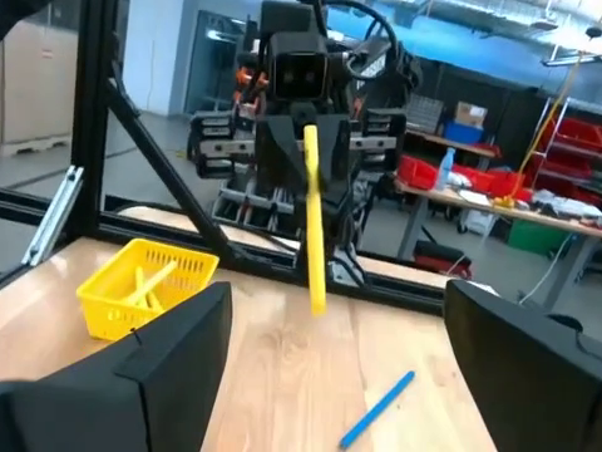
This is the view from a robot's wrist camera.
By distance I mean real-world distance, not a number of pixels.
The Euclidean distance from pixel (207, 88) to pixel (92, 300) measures 488.2 cm.
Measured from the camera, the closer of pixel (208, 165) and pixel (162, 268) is pixel (208, 165).
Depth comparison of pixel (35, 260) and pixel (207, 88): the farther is pixel (207, 88).
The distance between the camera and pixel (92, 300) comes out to 38.0 cm.
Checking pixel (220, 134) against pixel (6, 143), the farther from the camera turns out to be pixel (6, 143).
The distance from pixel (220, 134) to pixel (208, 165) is 2.9 cm.
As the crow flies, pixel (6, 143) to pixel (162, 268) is 365.3 cm.
